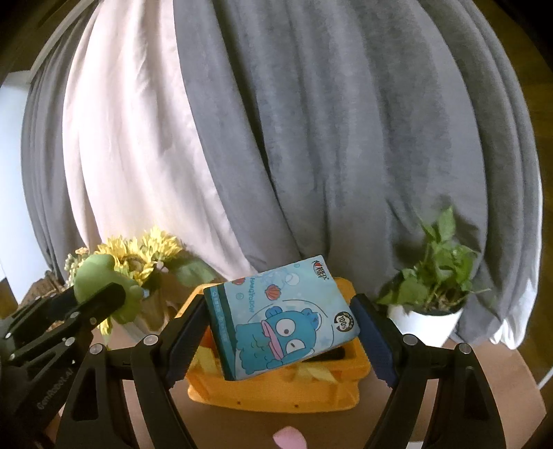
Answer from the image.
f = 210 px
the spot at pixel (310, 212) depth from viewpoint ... 37.9 cm
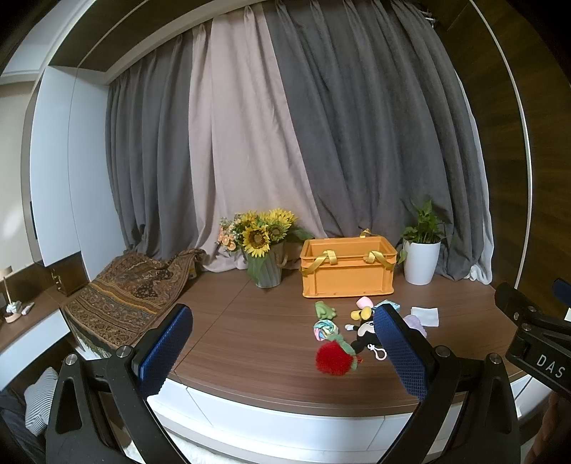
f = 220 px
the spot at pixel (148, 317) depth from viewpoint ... 60.6 cm
